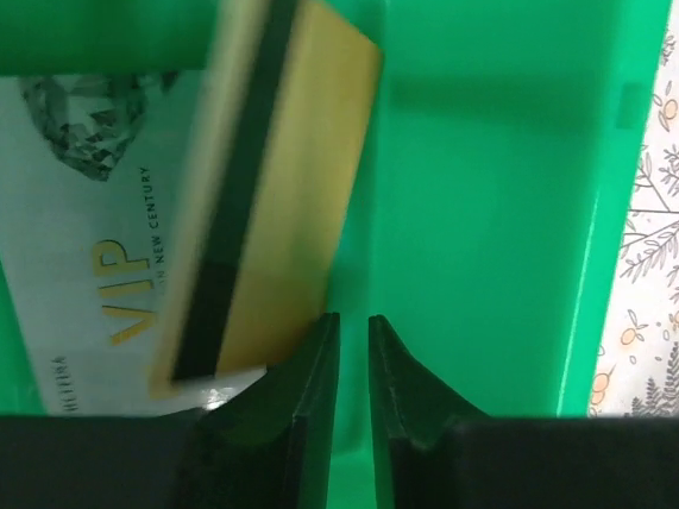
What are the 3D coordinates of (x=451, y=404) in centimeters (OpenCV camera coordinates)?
(1.8, 2.4, 8.1)

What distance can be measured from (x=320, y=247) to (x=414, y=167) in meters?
0.03

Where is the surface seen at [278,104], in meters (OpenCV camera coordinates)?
(-0.013, -0.031, 0.108)

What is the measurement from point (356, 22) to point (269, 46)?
0.04m

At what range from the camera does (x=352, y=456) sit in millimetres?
175

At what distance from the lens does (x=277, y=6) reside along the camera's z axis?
0.334 ft

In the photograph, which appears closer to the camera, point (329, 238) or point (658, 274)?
point (329, 238)

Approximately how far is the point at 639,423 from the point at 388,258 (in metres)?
0.12

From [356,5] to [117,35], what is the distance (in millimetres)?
59

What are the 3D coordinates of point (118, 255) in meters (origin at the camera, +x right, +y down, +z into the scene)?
(-0.052, 0.000, 0.122)

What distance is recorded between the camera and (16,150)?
0.11 meters

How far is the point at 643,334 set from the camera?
0.22 m

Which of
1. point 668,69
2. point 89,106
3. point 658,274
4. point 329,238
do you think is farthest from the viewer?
point 658,274

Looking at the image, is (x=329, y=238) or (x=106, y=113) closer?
(x=106, y=113)

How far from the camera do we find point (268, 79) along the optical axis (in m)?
0.10

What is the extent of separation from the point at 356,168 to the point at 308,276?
0.03 m

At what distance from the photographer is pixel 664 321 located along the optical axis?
0.23 meters

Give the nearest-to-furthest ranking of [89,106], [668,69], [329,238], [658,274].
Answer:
[89,106] < [329,238] < [668,69] < [658,274]

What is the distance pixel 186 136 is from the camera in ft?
0.39

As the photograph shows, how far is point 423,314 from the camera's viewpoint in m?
0.14

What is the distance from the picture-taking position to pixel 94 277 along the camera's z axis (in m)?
0.12

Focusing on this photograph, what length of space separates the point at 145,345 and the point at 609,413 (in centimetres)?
21.8

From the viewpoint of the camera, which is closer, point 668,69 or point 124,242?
point 124,242
